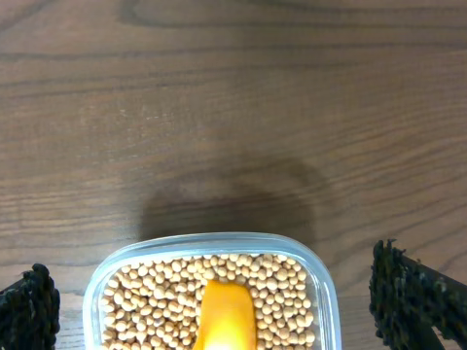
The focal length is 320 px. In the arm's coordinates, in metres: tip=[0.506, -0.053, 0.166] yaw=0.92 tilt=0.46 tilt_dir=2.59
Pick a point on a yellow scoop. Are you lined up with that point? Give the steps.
Yellow scoop: pixel (228, 316)
Spot straight below the gripper: (211, 233)
Offset right in the picture ~ 0.011 m
Offset up in the picture ~ -0.049 m
Picture right, in the arm's axes = (cos(yaw), sin(yaw)) = (cos(0.92), sin(0.92)) = (0.606, 0.796)
Picture up, in the arm's axes = (-sin(yaw), cos(yaw)) = (-0.796, 0.606)
Move = offset right * picture right + offset up * picture up = 0.011 * (0.606, 0.796) + (-0.049) * (-0.796, 0.606) = (0.046, -0.021) m
New position = tip + move = (0.506, -0.053) + (0.046, -0.021) = (0.552, -0.074) m
Length of the move = sqrt(0.046**2 + (-0.021)**2) = 0.051 m
Lined up (within 0.02 m)? 0.051 >= 0.02, so no
